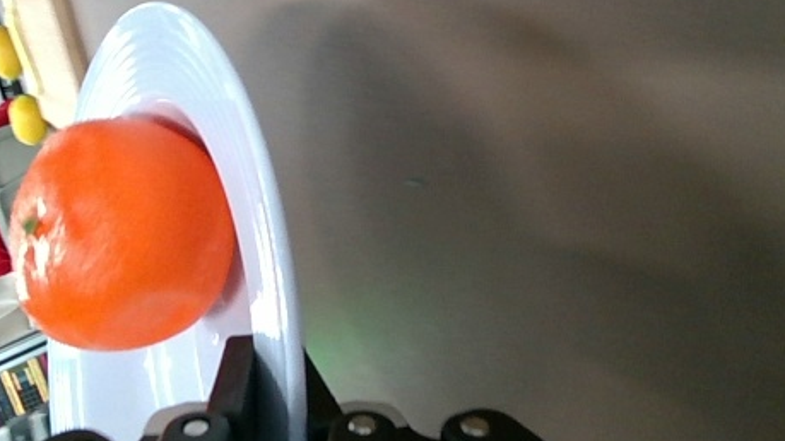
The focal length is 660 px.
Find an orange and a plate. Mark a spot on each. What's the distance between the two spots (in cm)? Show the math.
Orange: at (122, 231), depth ≈ 17.0 cm
Plate: at (161, 67), depth ≈ 19.9 cm
Gap across the image ≈ 4.5 cm
Depth gap = 19.9 − 17.0 = 2.9 cm
Distance = √(gap across the image² + depth gap²) = √(4.5² + 2.9²) = 5.4 cm
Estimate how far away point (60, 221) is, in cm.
17.3
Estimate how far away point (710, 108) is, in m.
0.139
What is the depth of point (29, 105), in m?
0.994
